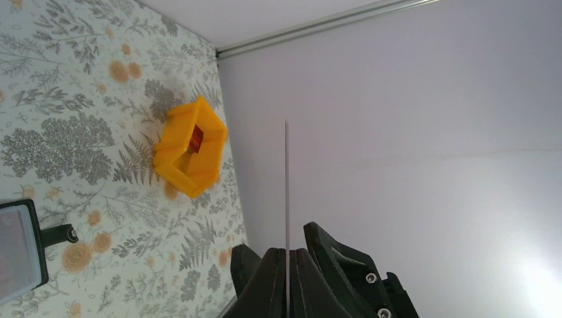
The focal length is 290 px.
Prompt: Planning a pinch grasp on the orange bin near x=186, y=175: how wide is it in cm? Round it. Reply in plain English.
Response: I'd put it at 13 cm.

